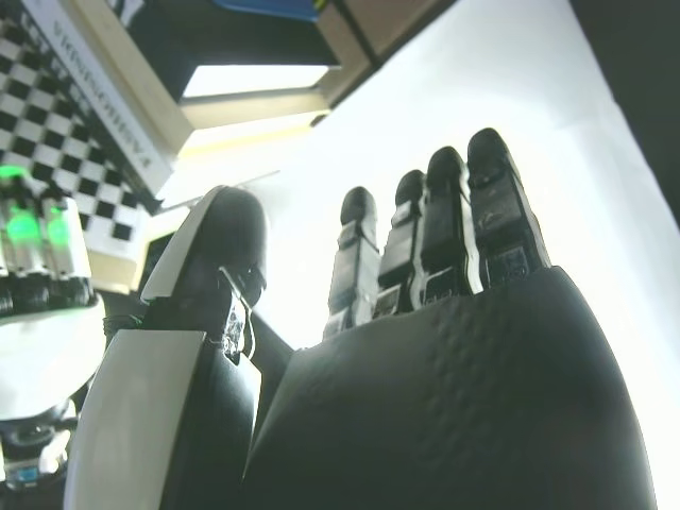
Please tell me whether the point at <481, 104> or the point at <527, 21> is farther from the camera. the point at <481, 104>
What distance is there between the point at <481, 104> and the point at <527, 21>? 9.2 centimetres
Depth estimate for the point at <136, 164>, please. 25.8 centimetres
